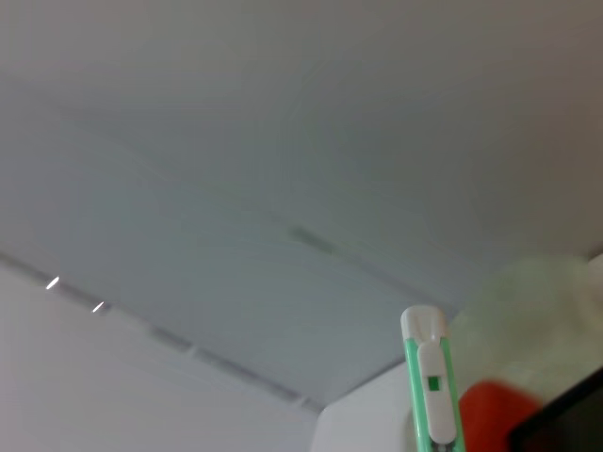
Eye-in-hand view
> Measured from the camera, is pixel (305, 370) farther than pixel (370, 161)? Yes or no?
yes
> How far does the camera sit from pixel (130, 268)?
759 mm
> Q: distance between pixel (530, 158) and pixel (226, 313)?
479 mm
